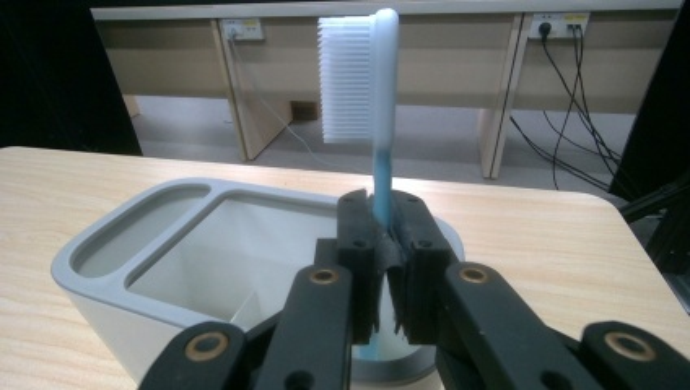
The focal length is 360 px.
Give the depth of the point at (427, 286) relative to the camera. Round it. about 0.08 m
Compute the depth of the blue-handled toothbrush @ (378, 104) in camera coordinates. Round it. about 0.09 m
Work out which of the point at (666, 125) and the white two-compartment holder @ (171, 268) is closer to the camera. the white two-compartment holder @ (171, 268)
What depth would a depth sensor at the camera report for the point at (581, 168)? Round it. about 1.56 m
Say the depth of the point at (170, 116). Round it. about 2.39 m
